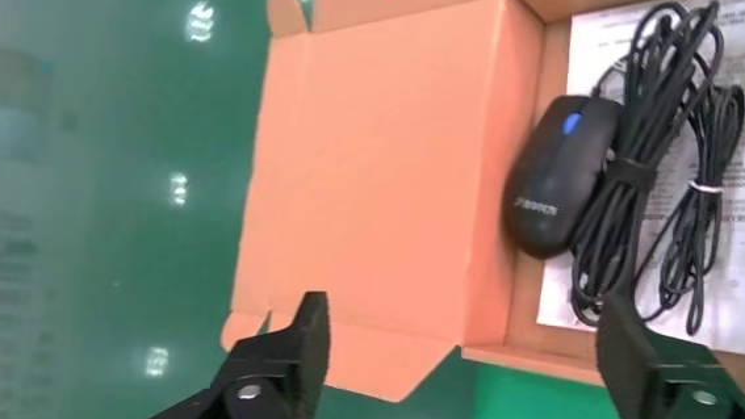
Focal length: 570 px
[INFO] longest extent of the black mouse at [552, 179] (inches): 3.9
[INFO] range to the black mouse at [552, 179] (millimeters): 341
